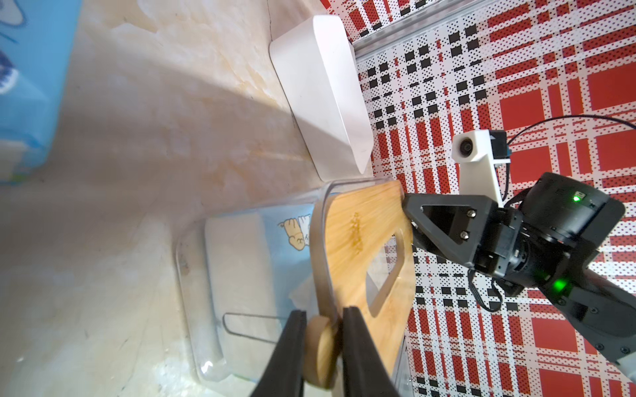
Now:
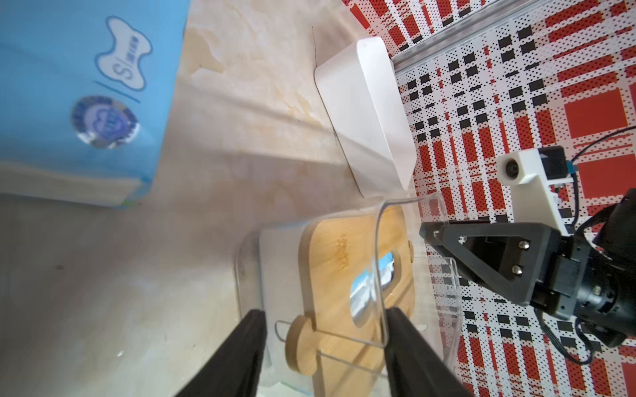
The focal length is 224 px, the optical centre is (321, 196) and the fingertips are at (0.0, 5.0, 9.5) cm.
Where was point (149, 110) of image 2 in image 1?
[32, 54]
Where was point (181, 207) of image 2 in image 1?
[101, 186]
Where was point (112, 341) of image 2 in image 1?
[9, 345]
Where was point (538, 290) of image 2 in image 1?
[480, 255]
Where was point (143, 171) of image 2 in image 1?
[29, 133]
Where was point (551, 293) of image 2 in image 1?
[489, 257]
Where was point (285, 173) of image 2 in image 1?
[235, 153]
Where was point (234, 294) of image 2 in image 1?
[175, 284]
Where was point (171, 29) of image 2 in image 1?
out of view
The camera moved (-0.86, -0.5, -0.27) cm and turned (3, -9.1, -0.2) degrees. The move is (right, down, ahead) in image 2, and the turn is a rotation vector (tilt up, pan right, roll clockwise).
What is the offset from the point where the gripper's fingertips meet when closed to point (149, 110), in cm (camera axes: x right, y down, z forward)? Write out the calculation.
Same point in image 1: (32, 54)
Lens distortion: small
Without the rotation = (32, 54) rotated by (-3, 9.1, 0.2) degrees = (117, 90)
Parallax in x = 117 - 149 = -32 px
Pixels from centre = 117 - 321 = -204 px
Depth = (focal length * move right - pixels from centre * move ahead) / parallax = (224 * (-0.86) - (-204) * (-0.27)) / (-32) = (-192.64 - 55.08) / (-32) = -247.72 / (-32) = 7.7 cm
Right of the camera ≈ -6.0 cm
Down from the camera ≈ -2.8 cm
Offset = (right, down, depth) - fingertips = (-6.0, -2.8, 7.7) - (0.0, 5.0, 9.5) = (-6.0, -7.8, -1.8) cm
Between the fingers? no
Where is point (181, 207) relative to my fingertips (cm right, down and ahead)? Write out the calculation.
Same point in image 1: (101, 186)
Lens distortion: small
Without the rotation = (101, 186) rotated by (-3, 9.1, 0.2) degrees = (162, 198)
Parallax in x = 162 - 181 = -19 px
Pixels from centre = 162 - 321 = -159 px
Depth = (focal length * move right - pixels from centre * move ahead) / parallax = (224 * (-0.86) - (-159) * (-0.27)) / (-19) = (-192.64 - 42.93) / (-19) = -235.57 / (-19) = 12.4 cm
Right of the camera = (x - centre x) * depth / focal length = (181 - 321) * 12.4 / 224 = -7.8 cm
Down from the camera = (y - centre y) * depth / focal length = (207 - 196) * 12.4 / 224 = 0.6 cm
Offset = (right, down, depth) - fingertips = (-7.8, 0.6, 12.4) - (0.0, 5.0, 9.5) = (-7.8, -4.4, 2.9) cm
Between the fingers? no
